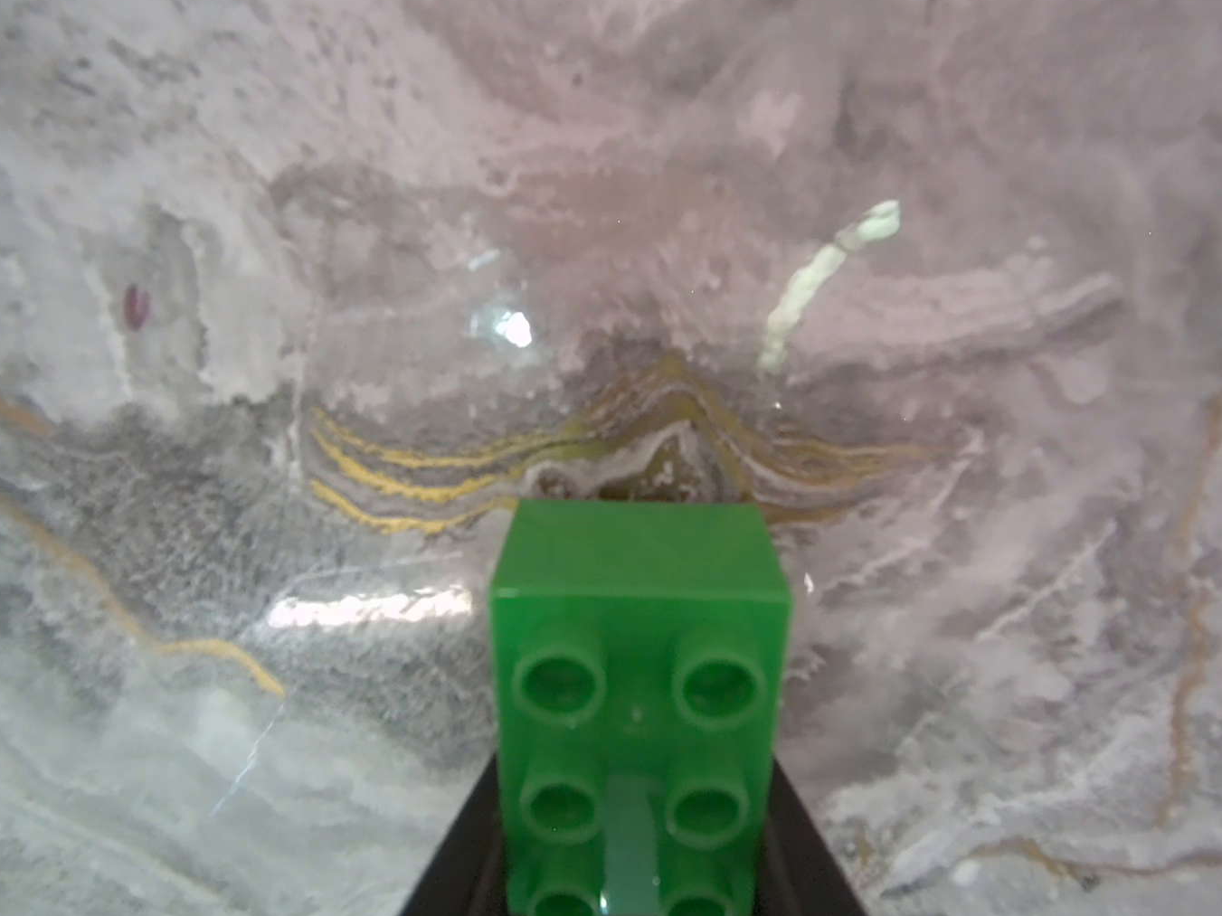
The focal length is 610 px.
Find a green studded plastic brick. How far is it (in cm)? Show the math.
Location: (638, 594)
Opposite edges: (499, 719), (774, 727)
Apparent span = √((774 − 499)² + (727 − 719)²) = 275 px
Physical span ≈ 3.1 cm
Depth = focal length × physical span ÷ apparent span = 610 × 3.1 ÷ 275 = 6.9 cm
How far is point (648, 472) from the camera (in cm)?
8.1
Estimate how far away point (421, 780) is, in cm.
9.8
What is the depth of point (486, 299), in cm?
7.5
